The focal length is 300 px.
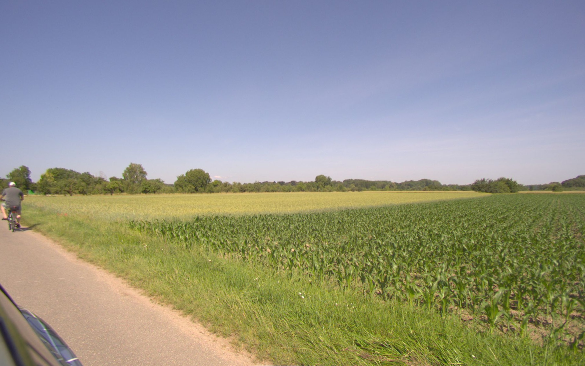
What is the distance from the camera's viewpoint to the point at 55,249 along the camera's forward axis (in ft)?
25.4

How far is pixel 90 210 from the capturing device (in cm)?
1838

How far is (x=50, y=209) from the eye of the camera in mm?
20072

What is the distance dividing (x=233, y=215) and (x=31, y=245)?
12508 mm

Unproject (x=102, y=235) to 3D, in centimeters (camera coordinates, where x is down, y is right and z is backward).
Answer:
(146, -518, -847)

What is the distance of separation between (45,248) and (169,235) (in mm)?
3725

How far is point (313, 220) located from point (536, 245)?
420 inches

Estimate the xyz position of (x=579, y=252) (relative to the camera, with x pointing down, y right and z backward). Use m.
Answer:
(1.91, 8.16, -8.51)

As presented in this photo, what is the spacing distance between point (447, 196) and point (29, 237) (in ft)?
249

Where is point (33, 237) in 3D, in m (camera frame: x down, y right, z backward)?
(1.77, -8.44, -10.05)

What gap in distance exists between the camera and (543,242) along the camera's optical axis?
10.2 m

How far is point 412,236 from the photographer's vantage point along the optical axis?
11.1 meters

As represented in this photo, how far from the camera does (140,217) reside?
17.7m

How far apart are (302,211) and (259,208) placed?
3738 millimetres

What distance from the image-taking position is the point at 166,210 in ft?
64.1

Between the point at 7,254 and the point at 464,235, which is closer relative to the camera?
the point at 7,254

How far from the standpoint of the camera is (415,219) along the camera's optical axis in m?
18.6

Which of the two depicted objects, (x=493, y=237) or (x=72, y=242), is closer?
(x=72, y=242)

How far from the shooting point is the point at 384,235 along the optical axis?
11052mm

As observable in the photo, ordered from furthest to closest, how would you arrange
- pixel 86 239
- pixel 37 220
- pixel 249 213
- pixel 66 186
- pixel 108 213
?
pixel 66 186 → pixel 249 213 → pixel 108 213 → pixel 37 220 → pixel 86 239

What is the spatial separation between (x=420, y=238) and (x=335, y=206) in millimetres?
20576

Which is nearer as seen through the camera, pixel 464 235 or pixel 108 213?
pixel 464 235

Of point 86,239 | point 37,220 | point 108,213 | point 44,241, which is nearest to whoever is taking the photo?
point 86,239
